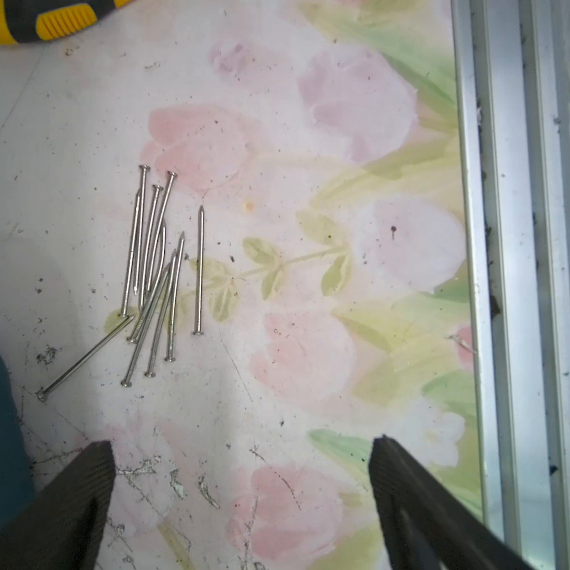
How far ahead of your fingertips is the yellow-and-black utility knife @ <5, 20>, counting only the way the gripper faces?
16.4 cm.

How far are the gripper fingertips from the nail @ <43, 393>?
15.9 cm.

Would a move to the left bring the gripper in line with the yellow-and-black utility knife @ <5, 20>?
Yes.

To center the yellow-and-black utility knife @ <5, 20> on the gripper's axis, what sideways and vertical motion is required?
13.5 cm left, 12.9 cm up.

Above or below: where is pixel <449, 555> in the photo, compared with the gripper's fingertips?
Below.

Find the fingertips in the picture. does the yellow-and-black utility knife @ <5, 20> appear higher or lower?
Higher.

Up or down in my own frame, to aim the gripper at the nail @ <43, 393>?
Down.

